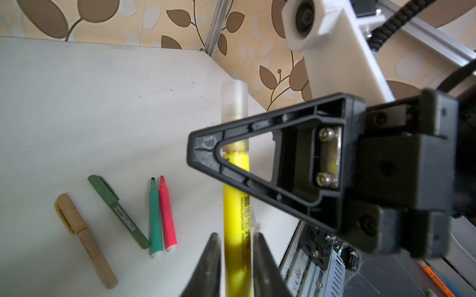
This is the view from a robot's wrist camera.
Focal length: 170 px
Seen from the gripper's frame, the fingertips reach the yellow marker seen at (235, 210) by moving zero centimetres to the left, two centimetres up and zero centimetres forward.
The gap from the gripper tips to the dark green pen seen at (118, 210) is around twenty-three centimetres.
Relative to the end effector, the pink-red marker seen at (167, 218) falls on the left.
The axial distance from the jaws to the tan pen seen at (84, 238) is eight centimetres.
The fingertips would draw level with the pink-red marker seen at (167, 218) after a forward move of thirteen centimetres.
